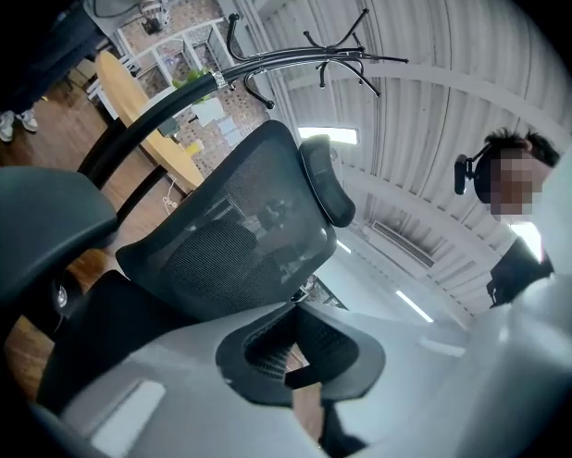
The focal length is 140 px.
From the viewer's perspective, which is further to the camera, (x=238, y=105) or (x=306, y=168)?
(x=238, y=105)

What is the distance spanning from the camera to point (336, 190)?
47.8 cm

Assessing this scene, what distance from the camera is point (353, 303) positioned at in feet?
11.136

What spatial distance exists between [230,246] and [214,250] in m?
0.035

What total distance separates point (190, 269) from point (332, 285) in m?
4.283

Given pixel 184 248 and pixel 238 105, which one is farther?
pixel 238 105

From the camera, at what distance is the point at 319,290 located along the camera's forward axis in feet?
13.206

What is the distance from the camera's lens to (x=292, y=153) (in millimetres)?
352

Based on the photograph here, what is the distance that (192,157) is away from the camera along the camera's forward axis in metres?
1.912

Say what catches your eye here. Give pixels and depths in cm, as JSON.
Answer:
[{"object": "backrest", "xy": [241, 241], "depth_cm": 30.9}]

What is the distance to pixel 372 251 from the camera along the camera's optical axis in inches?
110.69

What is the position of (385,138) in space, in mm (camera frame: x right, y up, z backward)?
(1302, 1205, -1414)

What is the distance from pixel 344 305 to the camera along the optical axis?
3559 millimetres

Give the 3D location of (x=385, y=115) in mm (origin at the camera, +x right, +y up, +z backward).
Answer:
(1199, 1395, -1195)

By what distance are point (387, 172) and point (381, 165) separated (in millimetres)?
140

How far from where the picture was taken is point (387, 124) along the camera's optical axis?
1263 millimetres

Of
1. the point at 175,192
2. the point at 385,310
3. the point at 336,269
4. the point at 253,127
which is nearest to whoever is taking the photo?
the point at 175,192

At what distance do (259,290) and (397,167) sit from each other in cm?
224.9
